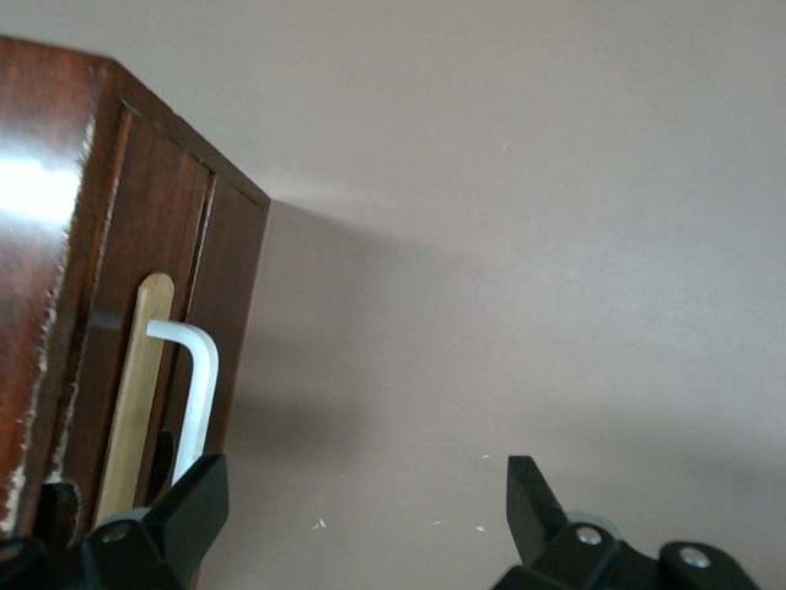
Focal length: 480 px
the handle located at x=197, y=381 lateral offset from jaws ... 78 mm left.
the handle located at x=197, y=381 ahead of fingertips along the gripper's axis ... 47 mm.
Cam view up-or-down from the gripper's centerline for the handle located at x=197, y=381 ... Up.
